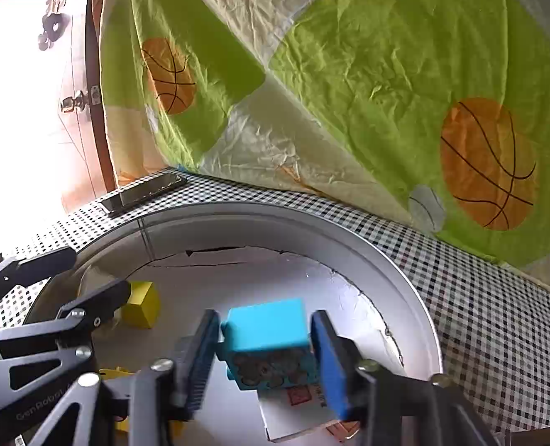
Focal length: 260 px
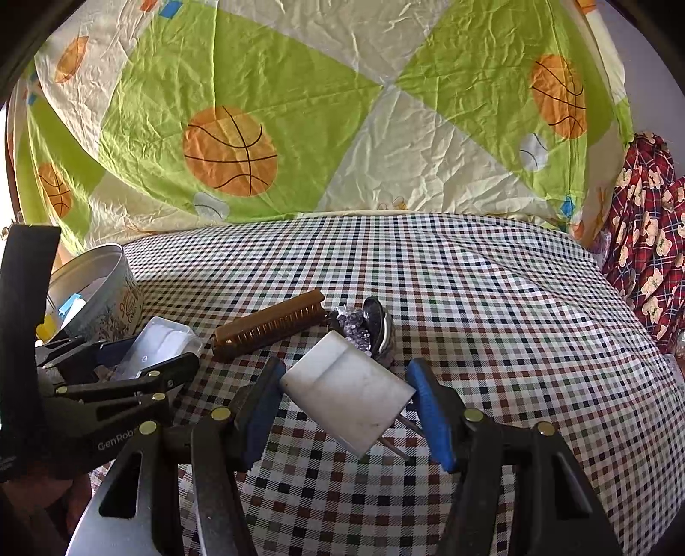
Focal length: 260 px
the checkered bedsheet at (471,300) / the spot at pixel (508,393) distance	4.3 inches
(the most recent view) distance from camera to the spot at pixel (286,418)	6.0 inches
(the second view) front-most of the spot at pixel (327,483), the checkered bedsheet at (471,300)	the spot at pixel (327,483)
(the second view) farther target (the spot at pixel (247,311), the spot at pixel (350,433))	the spot at pixel (247,311)
